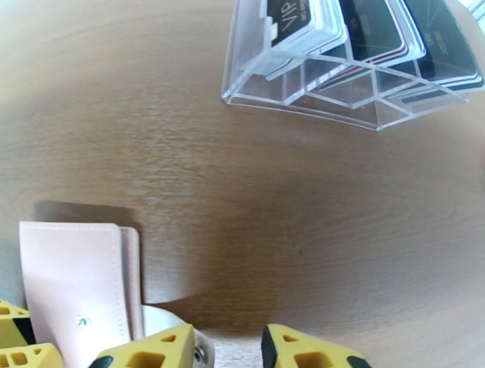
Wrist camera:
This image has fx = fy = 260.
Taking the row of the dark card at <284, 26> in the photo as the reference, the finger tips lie below it.
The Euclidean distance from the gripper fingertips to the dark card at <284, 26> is 5.0 inches.
